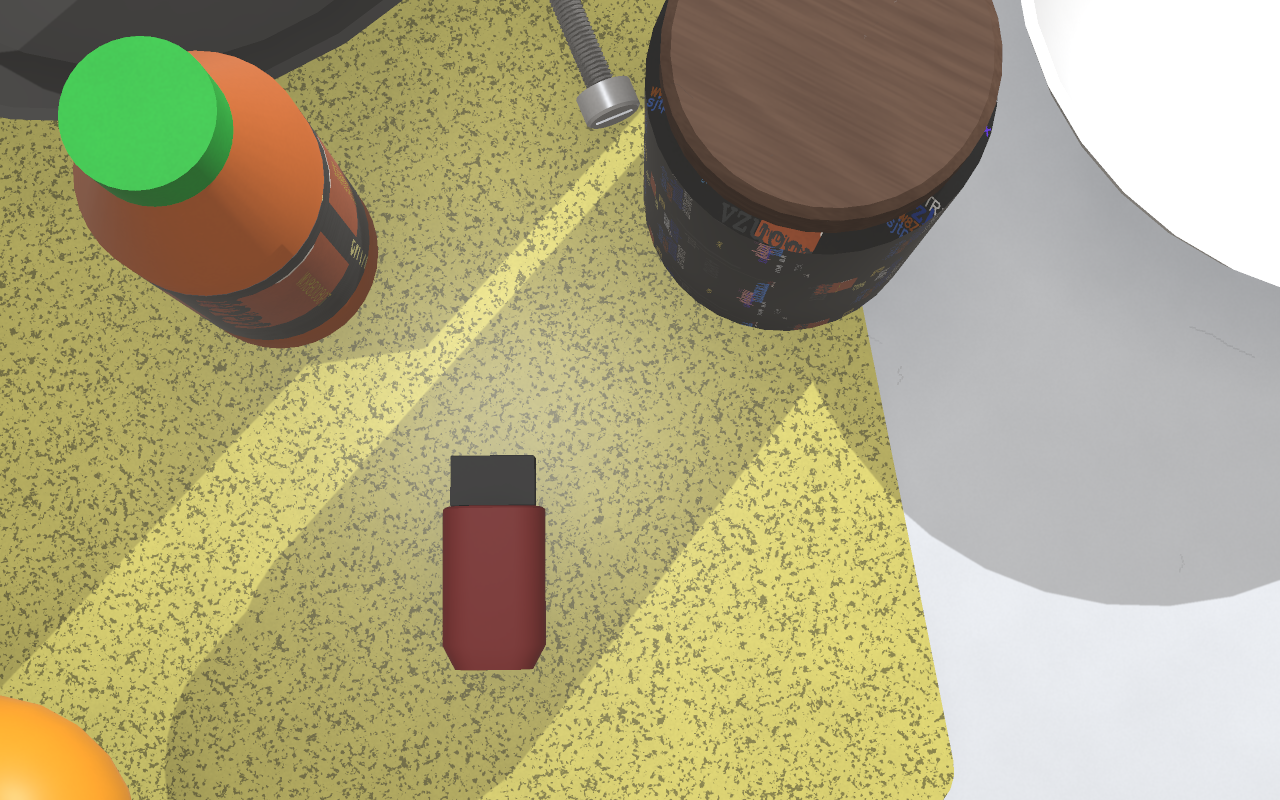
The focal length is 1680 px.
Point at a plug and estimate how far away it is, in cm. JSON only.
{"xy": [493, 564], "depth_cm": 42.1}
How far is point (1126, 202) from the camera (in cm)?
44.9
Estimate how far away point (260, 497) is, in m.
0.44
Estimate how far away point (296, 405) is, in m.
0.44
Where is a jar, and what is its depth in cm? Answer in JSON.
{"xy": [809, 145], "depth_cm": 32.4}
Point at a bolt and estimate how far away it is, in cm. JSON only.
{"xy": [601, 87], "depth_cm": 43.6}
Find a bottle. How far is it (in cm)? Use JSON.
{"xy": [216, 190], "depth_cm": 33.4}
